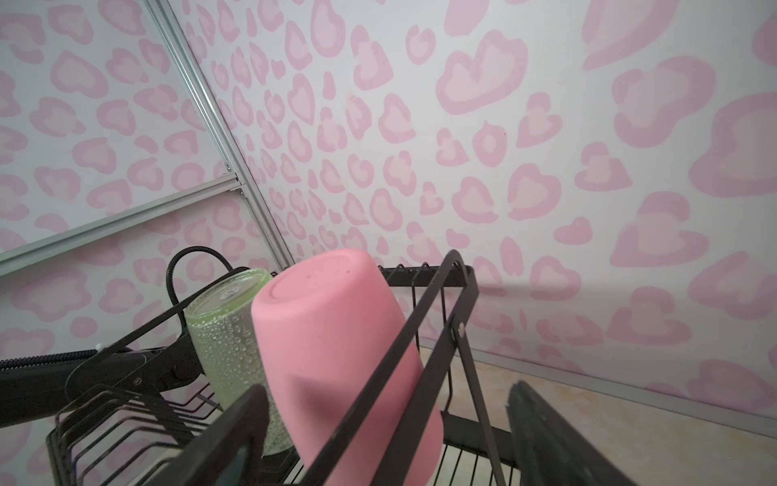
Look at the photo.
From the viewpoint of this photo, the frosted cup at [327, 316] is 104 millimeters away.
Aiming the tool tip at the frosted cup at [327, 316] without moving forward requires 21 millimeters to the left and 18 millimeters up.
